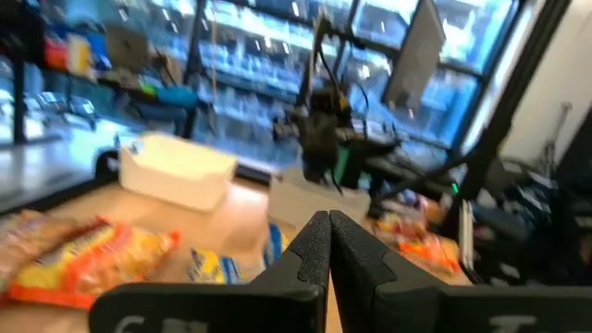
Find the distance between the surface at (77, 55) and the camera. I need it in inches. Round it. Roughly 76in.
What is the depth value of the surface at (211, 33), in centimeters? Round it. Roughly 307cm.
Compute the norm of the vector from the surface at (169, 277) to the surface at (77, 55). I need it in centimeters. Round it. Roughly 220cm.
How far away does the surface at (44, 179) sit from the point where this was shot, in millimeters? Roughly 2064mm.
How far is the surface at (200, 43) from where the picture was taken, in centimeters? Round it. Roughly 310cm.
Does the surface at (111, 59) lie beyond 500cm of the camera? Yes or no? No.
